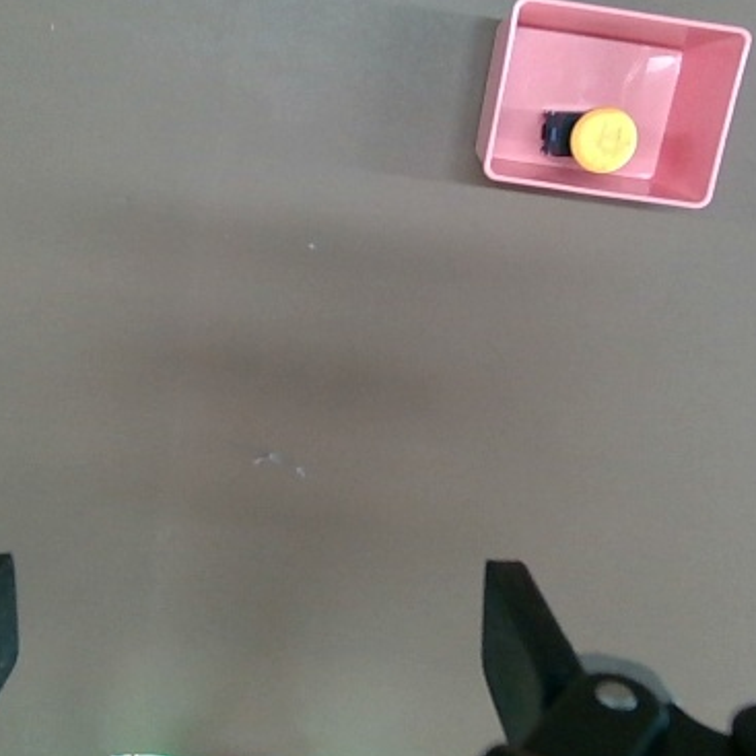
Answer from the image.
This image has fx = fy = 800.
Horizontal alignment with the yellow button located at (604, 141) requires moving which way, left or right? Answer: right
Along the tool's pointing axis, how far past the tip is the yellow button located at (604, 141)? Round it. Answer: roughly 32 cm
